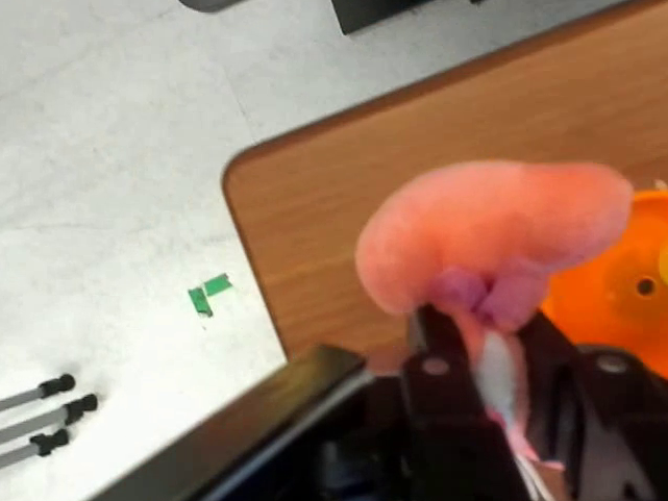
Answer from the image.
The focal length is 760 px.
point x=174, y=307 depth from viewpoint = 122.1 centimetres
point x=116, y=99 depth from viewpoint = 115.9 centimetres
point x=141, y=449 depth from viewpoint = 129.7 centimetres
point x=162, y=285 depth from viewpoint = 121.6 centimetres
